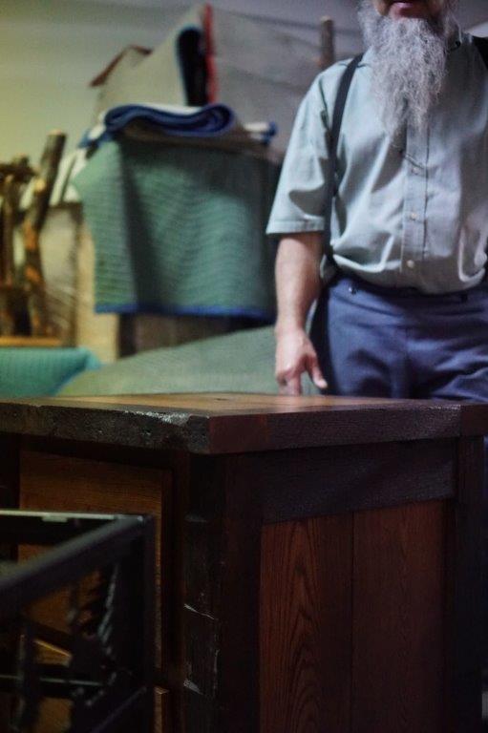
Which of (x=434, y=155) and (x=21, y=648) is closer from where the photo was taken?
(x=21, y=648)

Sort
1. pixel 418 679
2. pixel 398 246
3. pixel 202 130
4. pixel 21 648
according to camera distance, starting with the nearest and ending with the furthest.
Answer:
pixel 21 648 → pixel 418 679 → pixel 398 246 → pixel 202 130

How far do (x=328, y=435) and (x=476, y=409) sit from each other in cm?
23

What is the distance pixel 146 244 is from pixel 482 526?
1322 mm

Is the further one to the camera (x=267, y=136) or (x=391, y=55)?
(x=267, y=136)

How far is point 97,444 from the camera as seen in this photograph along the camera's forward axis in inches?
34.7

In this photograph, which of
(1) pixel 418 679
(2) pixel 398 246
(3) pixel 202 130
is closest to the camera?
(1) pixel 418 679

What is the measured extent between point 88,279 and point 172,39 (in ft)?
2.16

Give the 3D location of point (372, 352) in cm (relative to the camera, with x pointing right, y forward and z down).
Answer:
(19, 121, -2)

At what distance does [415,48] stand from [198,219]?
38.3 inches

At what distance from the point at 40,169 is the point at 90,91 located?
347 millimetres

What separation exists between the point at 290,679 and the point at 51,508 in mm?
322

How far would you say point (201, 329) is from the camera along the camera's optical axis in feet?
7.09

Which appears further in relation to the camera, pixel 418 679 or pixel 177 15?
pixel 177 15

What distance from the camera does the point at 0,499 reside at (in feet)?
3.14

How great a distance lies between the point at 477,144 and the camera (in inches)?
46.9

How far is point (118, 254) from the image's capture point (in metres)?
2.03

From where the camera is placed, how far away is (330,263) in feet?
4.17

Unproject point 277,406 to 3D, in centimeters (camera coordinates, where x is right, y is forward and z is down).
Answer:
(3, 86, 4)

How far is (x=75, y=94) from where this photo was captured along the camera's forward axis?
8.02 ft

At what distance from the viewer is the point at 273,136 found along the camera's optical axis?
2.15 m

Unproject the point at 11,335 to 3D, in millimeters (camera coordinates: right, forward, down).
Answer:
(-593, 2154, -79)

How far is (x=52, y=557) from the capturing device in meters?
0.49
